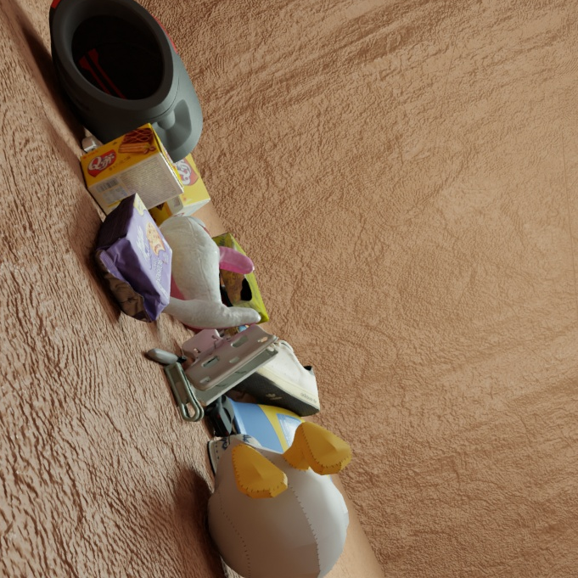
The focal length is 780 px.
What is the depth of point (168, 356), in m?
0.929
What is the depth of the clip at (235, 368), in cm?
106.1
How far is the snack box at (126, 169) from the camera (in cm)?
100.6
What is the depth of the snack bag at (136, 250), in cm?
90.5
